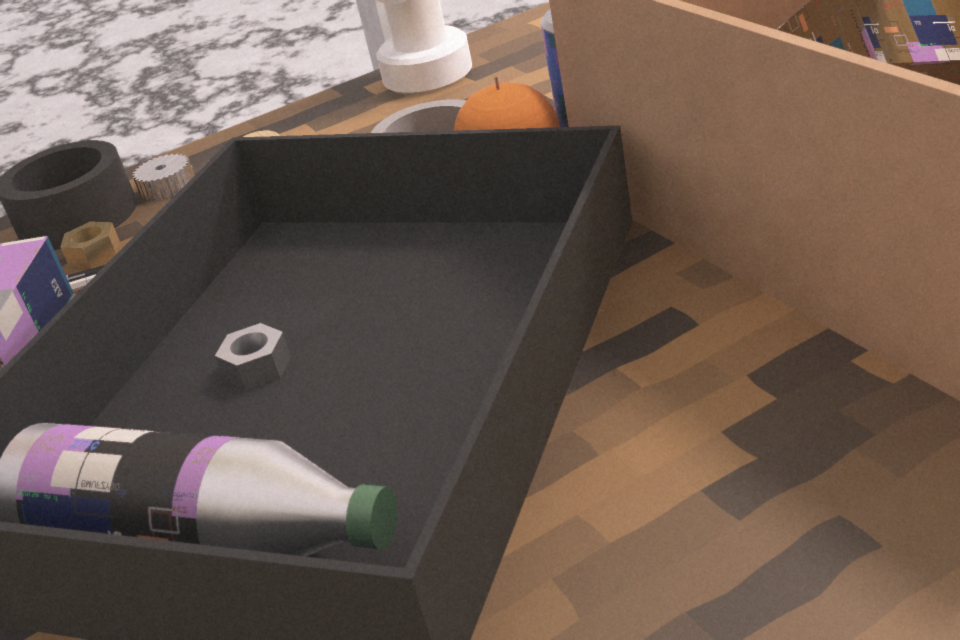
Query: What depth does the camera see the bottle at pixel (187,490) at? In metres, please. Answer in JSON.
Result: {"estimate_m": 0.556}
Query: depth of the nut at pixel (90,245) relative to the surface at (280,493), how much more
In metres, please. Answer in JSON.
Result: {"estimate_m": 0.342}
Query: The surface at (179,339): more than 2 m from the lens or not? Answer in JSON.
Result: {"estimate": false}
Query: depth from camera for the surface at (201,12)
In metres, please. Answer in JSON.
Result: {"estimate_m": 3.933}
Query: Is the camera more than 2.1 m away from the gear at pixel (163,177)? Answer in JSON.
Result: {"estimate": false}
Query: What's the distance to the surface at (571,21) from the camera position? In metres, please. Answer in JSON.
Result: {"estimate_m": 0.766}
Query: Given the surface at (884,138) and the surface at (172,317), return the one closer to the camera. Answer in JSON.
Result: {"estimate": "surface at (884,138)"}
